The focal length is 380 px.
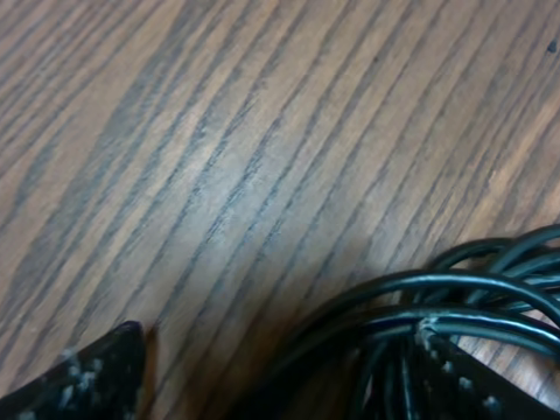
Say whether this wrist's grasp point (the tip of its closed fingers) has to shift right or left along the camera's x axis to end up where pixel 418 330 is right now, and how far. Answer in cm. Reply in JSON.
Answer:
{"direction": "right", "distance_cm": 3.5}

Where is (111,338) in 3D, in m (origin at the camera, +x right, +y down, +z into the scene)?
(-0.036, 0.028, 0.081)

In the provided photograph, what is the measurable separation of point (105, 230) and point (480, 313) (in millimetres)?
106

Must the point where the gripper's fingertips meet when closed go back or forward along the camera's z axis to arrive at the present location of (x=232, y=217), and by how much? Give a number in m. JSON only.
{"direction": "forward", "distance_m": 0.019}

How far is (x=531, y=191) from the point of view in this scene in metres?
0.118

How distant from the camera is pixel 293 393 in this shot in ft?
0.337

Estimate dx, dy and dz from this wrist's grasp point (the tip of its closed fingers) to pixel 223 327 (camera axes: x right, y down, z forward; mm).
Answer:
(-16, -1, 13)

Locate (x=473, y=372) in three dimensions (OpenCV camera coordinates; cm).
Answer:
(3.6, 3.0, 6.9)

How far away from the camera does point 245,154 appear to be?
0.386 feet

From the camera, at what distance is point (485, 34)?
128 mm

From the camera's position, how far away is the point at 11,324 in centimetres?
10.6

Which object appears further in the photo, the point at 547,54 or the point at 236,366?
the point at 547,54

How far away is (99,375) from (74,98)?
0.087 meters

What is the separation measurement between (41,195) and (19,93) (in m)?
0.035

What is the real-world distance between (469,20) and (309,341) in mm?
119

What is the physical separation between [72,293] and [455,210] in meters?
0.116

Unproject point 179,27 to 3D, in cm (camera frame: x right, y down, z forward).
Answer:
(-3.4, -6.1, 12.6)

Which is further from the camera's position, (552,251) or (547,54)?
(547,54)

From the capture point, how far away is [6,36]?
0.124 metres

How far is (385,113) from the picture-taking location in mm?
121

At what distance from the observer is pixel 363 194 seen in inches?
4.57

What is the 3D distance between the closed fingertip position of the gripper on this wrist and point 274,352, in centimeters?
1.3

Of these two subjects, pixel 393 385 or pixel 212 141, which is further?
pixel 212 141

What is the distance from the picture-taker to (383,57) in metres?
0.125

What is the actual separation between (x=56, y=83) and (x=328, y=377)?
0.122m
